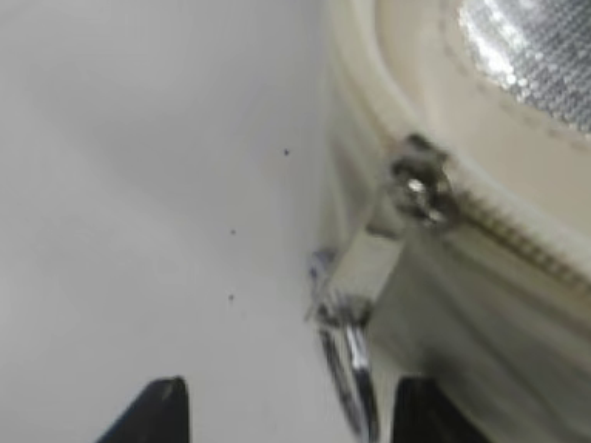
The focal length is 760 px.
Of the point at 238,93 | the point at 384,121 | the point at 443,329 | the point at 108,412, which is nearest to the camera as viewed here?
the point at 384,121

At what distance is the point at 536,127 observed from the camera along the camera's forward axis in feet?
0.320

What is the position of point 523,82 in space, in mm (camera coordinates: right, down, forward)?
(30, -18, 101)

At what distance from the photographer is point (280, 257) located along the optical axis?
0.243 meters

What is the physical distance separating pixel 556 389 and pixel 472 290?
0.75 inches

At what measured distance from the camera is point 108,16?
0.289 metres

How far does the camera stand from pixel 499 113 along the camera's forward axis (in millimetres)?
98

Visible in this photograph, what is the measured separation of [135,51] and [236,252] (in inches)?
3.60

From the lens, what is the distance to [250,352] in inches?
9.05

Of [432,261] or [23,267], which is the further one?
[23,267]

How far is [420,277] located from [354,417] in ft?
0.392

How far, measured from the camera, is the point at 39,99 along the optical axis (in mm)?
273

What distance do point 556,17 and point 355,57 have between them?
0.030 metres

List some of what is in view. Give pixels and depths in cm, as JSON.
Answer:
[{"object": "zipper", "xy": [551, 266], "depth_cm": 8.7}, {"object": "silver slider", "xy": [420, 187], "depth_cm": 9.4}]

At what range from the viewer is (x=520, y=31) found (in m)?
0.106

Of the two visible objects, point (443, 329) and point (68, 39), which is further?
point (68, 39)

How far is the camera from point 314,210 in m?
0.250

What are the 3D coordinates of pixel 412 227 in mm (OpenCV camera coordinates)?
(15, 1, 100)
